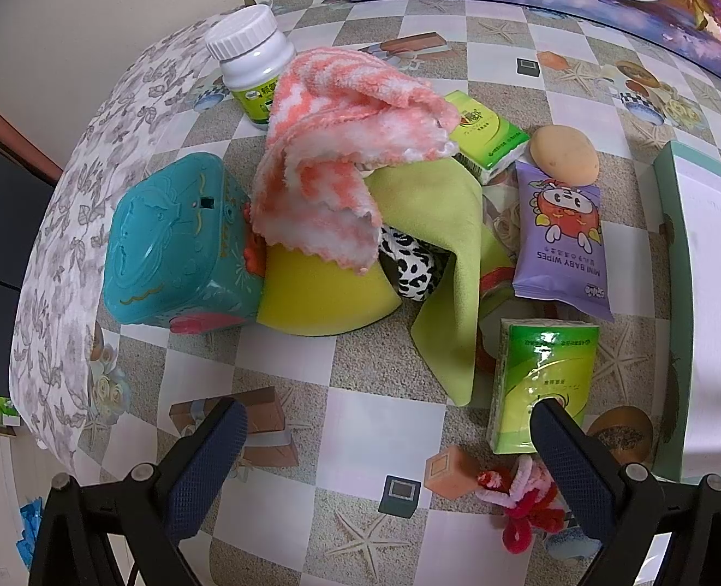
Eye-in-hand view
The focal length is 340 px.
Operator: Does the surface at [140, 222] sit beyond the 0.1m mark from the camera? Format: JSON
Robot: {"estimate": true}
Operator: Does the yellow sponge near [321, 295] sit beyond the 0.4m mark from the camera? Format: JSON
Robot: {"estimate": false}
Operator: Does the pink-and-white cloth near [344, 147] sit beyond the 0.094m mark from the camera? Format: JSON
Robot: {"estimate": true}
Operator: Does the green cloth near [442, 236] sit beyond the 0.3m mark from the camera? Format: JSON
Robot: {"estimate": false}
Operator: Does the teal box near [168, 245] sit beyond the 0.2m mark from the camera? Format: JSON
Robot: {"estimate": false}
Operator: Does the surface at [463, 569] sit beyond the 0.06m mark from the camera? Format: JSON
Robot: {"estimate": true}
